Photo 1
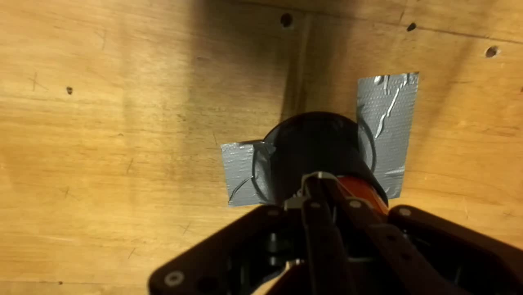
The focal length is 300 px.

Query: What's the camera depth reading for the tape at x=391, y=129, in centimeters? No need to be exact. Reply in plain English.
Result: The camera's distance to the tape at x=391, y=129 comes out to 25 cm.
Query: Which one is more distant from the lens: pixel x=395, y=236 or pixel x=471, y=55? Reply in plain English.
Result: Between pixel x=395, y=236 and pixel x=471, y=55, the more distant from the lens is pixel x=471, y=55.
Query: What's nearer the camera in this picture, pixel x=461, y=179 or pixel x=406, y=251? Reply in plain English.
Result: Comparing pixel x=461, y=179 and pixel x=406, y=251, the smaller distance from the camera belongs to pixel x=406, y=251.
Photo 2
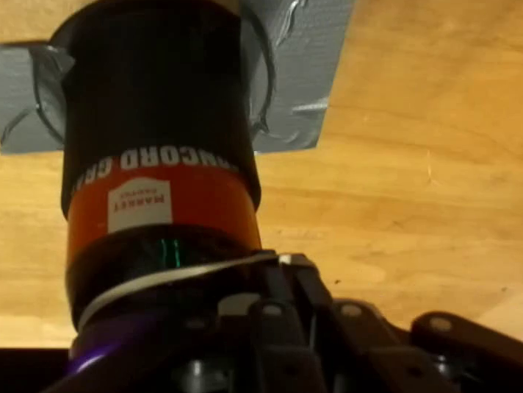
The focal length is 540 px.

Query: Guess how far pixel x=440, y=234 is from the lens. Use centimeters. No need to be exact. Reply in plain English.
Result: The camera is separated from pixel x=440, y=234 by 40 cm.
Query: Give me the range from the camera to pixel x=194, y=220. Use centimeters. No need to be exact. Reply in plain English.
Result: From the viewpoint of this photo, pixel x=194, y=220 is 17 cm away.
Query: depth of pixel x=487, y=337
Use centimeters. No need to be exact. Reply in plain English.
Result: The camera is separated from pixel x=487, y=337 by 12 cm.
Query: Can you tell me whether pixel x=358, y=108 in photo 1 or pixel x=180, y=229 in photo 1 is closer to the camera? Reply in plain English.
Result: From the camera's viewpoint, the closer of pixel x=358, y=108 in photo 1 and pixel x=180, y=229 in photo 1 is pixel x=358, y=108 in photo 1.
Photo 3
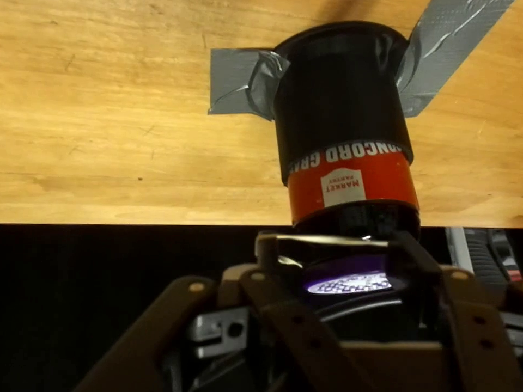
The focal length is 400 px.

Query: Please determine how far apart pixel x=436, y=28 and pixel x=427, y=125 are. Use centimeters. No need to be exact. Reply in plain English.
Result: Straight-line distance, pixel x=436, y=28 to pixel x=427, y=125: 12 cm.
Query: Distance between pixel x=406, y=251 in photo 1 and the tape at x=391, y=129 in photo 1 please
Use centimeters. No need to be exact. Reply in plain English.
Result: Going straight from pixel x=406, y=251 in photo 1 to the tape at x=391, y=129 in photo 1 covers 18 cm.
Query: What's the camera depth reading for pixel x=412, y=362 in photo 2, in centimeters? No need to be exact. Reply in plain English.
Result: The camera sees pixel x=412, y=362 in photo 2 at a depth of 10 cm.
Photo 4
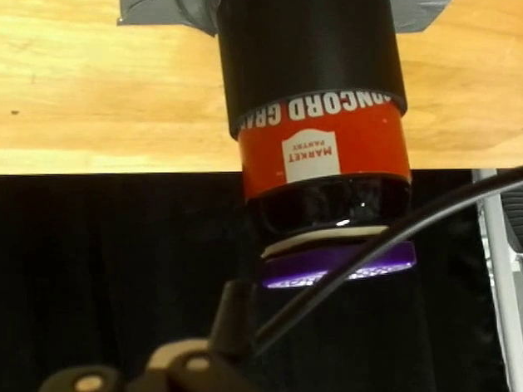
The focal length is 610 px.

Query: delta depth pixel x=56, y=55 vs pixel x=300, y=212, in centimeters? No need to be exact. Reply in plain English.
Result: The camera's distance to pixel x=56, y=55 is greater than its distance to pixel x=300, y=212 by 10 cm.
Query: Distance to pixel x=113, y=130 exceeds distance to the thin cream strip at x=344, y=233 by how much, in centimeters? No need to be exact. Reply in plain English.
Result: Seen from the camera, pixel x=113, y=130 lies further off than the thin cream strip at x=344, y=233 by about 22 cm.
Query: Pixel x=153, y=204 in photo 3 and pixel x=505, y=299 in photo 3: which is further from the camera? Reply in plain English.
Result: Of pixel x=153, y=204 in photo 3 and pixel x=505, y=299 in photo 3, the one with the larger depth is pixel x=153, y=204 in photo 3.
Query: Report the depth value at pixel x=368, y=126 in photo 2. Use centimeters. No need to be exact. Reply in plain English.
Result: The distance from the camera to pixel x=368, y=126 in photo 2 is 29 cm.
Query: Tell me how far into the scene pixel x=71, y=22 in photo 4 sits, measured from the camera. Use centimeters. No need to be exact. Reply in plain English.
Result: Looking through the camera, pixel x=71, y=22 in photo 4 is about 30 cm away.
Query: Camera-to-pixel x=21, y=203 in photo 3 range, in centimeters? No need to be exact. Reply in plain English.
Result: The depth of pixel x=21, y=203 in photo 3 is 41 cm.
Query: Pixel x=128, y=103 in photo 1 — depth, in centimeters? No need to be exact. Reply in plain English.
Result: The distance from the camera to pixel x=128, y=103 in photo 1 is 23 cm.
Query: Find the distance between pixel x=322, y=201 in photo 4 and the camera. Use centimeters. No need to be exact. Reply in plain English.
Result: From the lens, pixel x=322, y=201 in photo 4 is about 23 cm away.
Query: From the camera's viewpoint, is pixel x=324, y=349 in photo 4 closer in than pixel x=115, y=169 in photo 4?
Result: No
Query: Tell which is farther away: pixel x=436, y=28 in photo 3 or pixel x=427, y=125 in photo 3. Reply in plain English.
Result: Out of pixel x=436, y=28 in photo 3 and pixel x=427, y=125 in photo 3, the one further from the camera is pixel x=427, y=125 in photo 3.
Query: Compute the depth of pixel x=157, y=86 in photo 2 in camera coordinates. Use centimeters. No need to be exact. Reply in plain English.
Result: Pixel x=157, y=86 in photo 2 appears at a camera distance of 20 cm.
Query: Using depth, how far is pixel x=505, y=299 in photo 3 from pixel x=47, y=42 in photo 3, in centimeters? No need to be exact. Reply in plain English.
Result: A string stretched from pixel x=505, y=299 in photo 3 to pixel x=47, y=42 in photo 3 would measure 24 cm.
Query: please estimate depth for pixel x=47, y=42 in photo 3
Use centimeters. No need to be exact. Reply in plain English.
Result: The distance from the camera to pixel x=47, y=42 in photo 3 is 21 cm.
